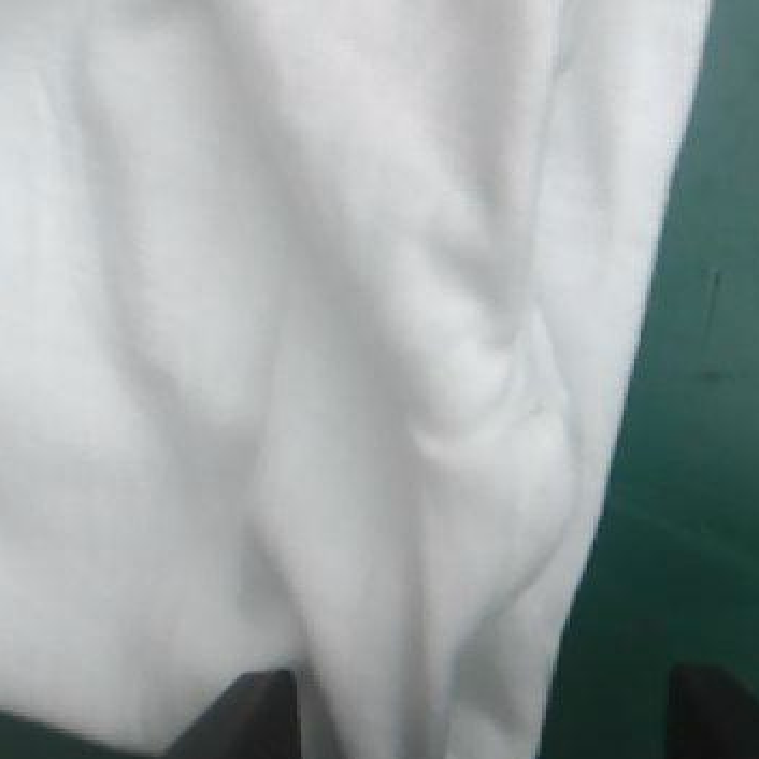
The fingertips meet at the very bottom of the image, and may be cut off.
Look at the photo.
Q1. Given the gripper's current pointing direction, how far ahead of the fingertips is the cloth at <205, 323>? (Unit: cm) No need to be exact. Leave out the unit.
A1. 3

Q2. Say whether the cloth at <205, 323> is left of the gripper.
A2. yep

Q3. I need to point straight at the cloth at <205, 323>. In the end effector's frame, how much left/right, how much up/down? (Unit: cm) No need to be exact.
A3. 3 left, then 4 up

